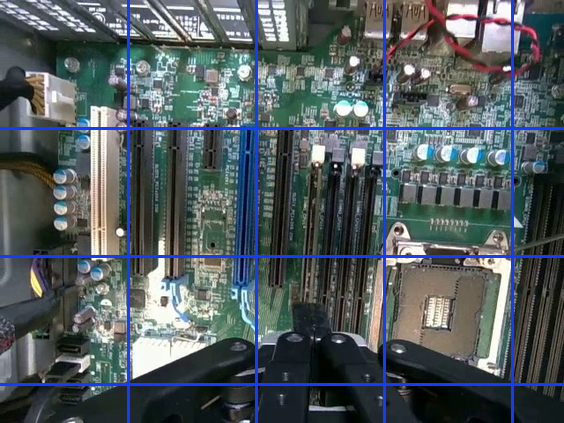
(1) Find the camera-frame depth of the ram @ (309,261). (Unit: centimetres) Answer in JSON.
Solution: {"estimate_cm": 20.4}
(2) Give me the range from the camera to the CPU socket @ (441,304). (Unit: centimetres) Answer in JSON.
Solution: {"estimate_cm": 20.3}
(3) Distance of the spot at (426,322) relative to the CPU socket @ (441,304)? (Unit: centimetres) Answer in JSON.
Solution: {"estimate_cm": 1.3}
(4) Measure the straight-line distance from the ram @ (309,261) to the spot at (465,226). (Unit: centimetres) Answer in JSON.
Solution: {"estimate_cm": 9.2}
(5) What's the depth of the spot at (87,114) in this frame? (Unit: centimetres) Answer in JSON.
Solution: {"estimate_cm": 20.2}
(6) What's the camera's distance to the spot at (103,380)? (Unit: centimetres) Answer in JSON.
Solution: {"estimate_cm": 22.5}
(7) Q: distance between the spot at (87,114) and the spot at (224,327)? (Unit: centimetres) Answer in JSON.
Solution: {"estimate_cm": 15.2}
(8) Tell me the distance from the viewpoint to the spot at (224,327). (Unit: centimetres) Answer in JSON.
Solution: {"estimate_cm": 21.5}
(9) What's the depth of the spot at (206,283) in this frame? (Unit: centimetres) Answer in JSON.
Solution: {"estimate_cm": 21.3}
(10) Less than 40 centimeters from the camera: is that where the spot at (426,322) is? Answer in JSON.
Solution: {"estimate": true}
